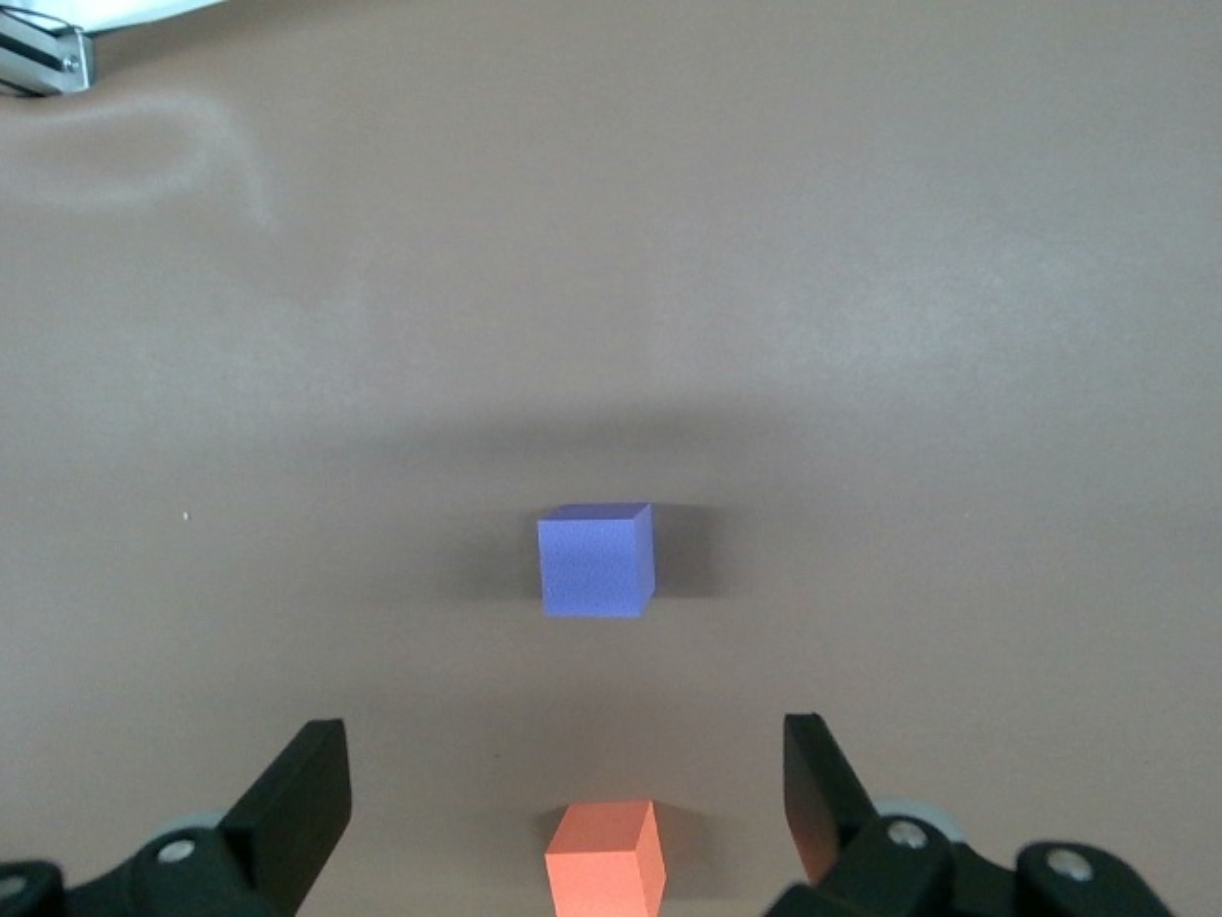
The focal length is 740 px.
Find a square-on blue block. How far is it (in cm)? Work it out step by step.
Location: (596, 545)
Endpoints: (541, 562), (654, 559)
Size in the image = √((654 − 541)² + (562 − 559)²) = 113 px
Real size ≈ 7.1 cm
Distance from the camera = focal length × real size ÷ size in the image = 740 × 7.1 ÷ 113 = 46.5 cm
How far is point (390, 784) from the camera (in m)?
0.565
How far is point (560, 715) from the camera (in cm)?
52.7
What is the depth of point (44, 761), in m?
0.634
